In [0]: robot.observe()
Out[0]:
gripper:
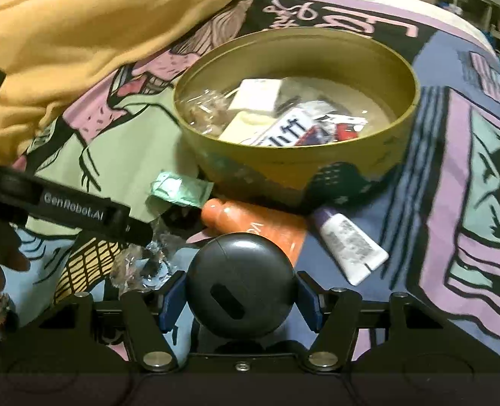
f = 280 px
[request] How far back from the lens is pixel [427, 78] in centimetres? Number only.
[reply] 35.2
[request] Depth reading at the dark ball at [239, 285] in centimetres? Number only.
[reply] 12.0
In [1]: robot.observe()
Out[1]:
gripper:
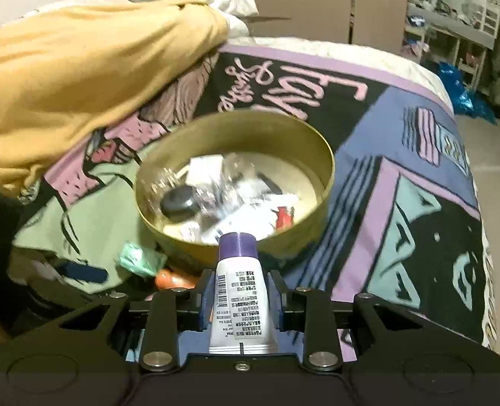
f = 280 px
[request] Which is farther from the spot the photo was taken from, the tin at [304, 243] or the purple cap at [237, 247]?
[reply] tin
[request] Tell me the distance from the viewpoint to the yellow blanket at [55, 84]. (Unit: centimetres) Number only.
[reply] 44.2
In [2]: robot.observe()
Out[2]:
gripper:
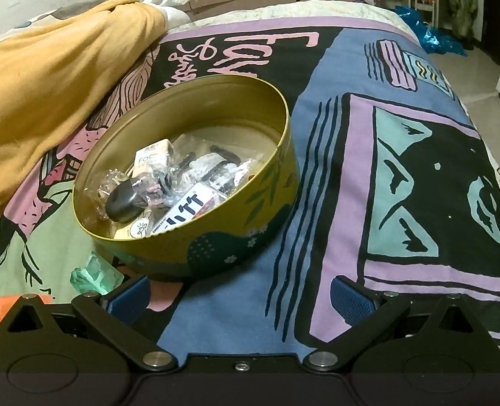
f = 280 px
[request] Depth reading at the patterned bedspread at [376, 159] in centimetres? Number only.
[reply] 29.6
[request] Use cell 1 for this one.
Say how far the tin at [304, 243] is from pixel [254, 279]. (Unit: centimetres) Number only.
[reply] 21.6
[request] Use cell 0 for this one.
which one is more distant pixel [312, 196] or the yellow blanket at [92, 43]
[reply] yellow blanket at [92, 43]
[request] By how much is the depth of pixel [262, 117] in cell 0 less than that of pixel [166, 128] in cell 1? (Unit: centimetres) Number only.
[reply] 26.2
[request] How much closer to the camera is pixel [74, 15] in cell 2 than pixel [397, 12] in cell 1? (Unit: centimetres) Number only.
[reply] 84.3
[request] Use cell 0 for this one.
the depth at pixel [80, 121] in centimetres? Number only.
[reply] 41.2
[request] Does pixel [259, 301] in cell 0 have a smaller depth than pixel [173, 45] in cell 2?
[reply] Yes
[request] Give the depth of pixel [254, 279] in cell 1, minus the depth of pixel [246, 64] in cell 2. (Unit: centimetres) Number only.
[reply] -39.7
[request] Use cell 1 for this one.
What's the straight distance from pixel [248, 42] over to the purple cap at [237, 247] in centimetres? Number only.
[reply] 95.6
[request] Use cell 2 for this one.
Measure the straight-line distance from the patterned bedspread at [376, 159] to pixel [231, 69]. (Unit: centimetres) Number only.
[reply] 36.4
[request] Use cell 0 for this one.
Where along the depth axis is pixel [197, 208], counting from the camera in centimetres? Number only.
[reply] 28.5
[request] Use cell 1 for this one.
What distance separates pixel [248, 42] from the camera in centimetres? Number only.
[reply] 88.9
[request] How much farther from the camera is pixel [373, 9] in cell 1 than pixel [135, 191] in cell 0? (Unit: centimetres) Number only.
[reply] 120.5
